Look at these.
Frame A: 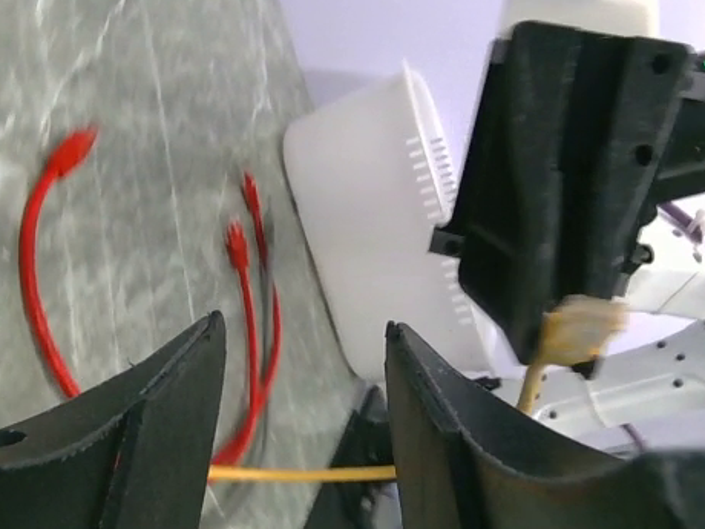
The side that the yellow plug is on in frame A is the right.
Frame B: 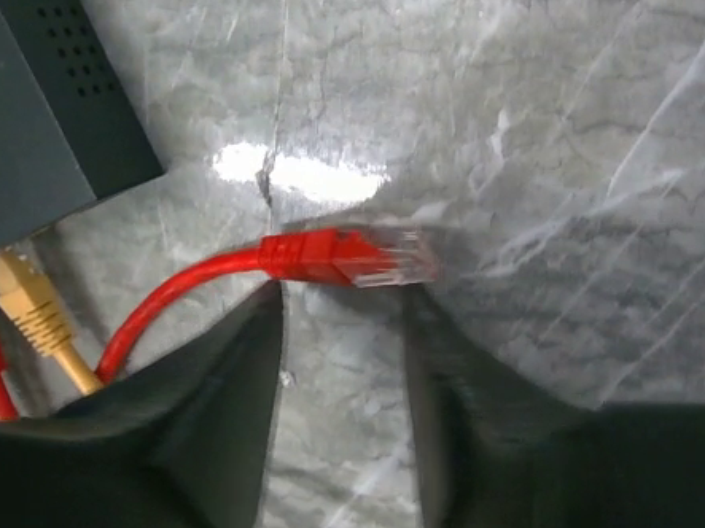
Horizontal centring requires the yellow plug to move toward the right.
